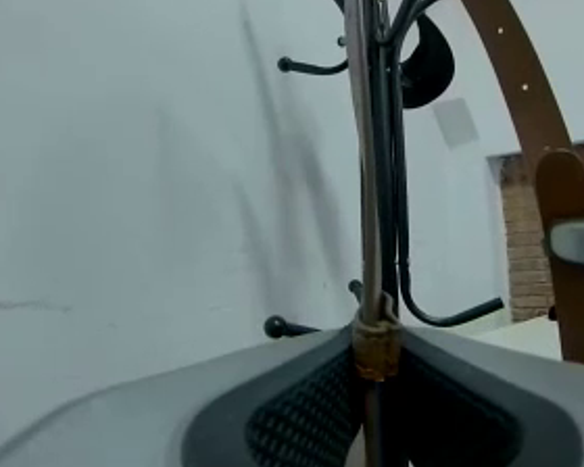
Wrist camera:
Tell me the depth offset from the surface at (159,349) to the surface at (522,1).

494 millimeters

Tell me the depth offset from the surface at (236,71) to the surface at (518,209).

666 millimeters

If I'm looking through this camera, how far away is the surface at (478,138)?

1169 millimeters

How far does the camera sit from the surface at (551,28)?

886 millimeters

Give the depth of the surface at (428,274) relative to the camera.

1040 millimeters

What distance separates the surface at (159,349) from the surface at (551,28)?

1736 millimeters

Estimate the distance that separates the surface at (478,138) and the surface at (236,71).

1121 millimeters

